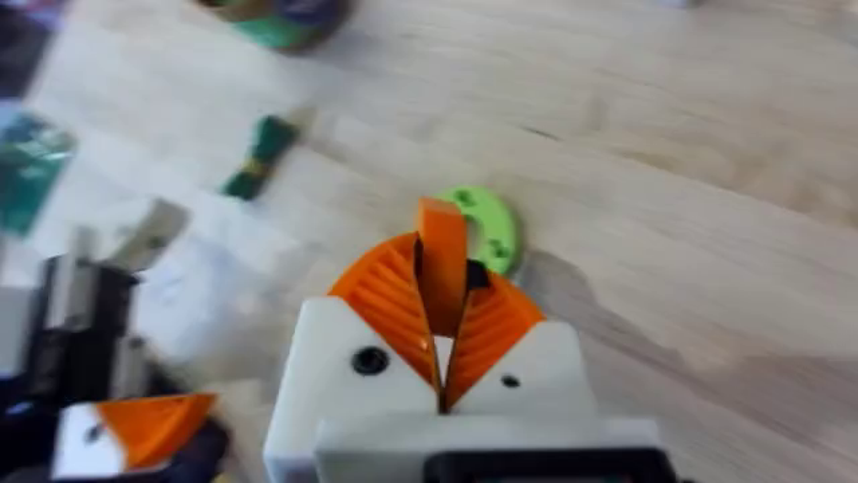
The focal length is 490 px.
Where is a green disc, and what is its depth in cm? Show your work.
Pixel: (477, 201)
Edges: (464, 185), (511, 267)
Size in the image = sqrt((511 - 464)^2 + (267 - 185)^2) = 95 px
Real size: about 7.9 cm
Depth = focal length * real size / size in the image = 490 * 7.9 / 95 = 40.7 cm
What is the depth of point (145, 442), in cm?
27.8
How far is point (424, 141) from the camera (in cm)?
45.6
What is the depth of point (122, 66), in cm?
67.6
